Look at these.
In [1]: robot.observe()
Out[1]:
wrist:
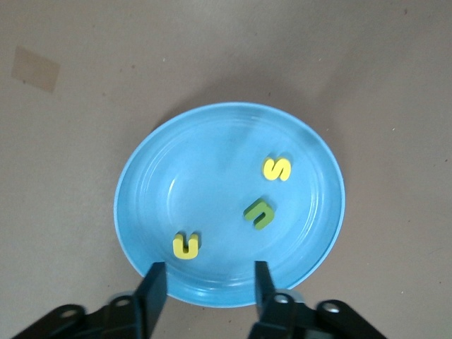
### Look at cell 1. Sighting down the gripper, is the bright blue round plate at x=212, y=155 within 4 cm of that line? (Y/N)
N

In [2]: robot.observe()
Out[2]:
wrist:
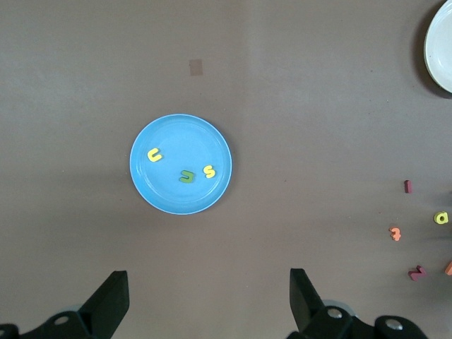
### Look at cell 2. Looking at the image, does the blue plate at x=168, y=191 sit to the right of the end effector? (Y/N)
N

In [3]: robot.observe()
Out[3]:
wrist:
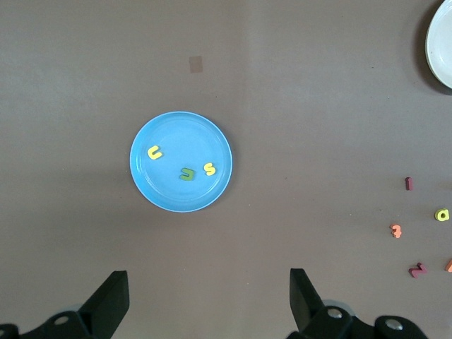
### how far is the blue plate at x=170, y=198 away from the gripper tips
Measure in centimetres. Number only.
40.8

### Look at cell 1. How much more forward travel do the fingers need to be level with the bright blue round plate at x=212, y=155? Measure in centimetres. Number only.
7.6

